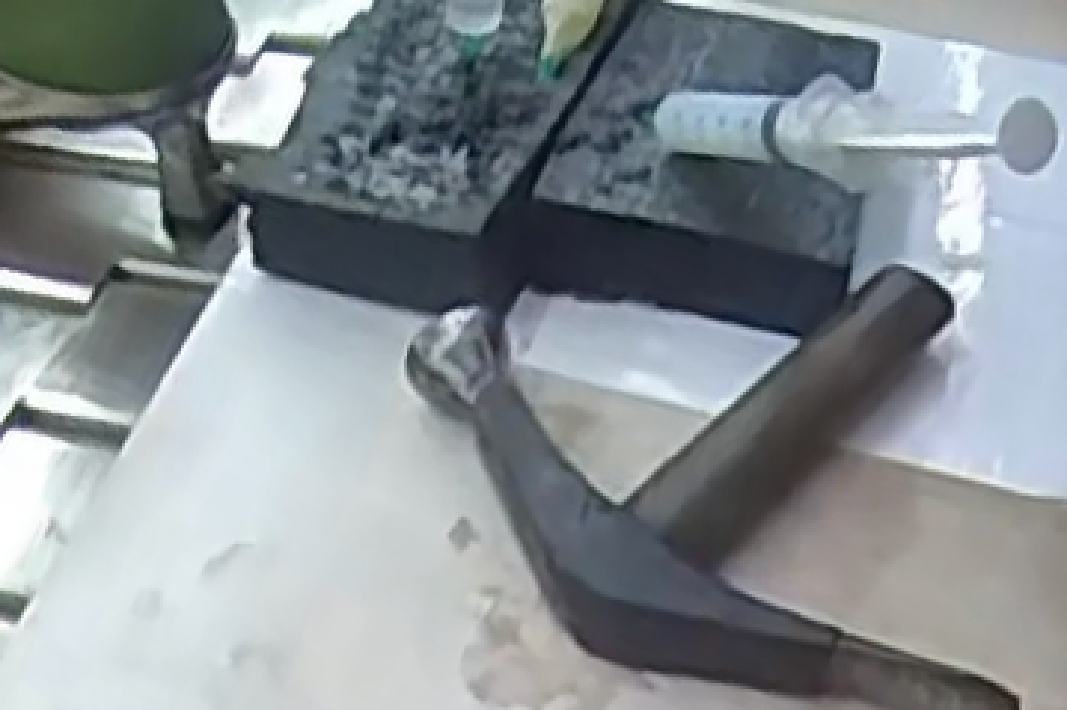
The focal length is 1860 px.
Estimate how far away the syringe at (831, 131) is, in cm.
44.8
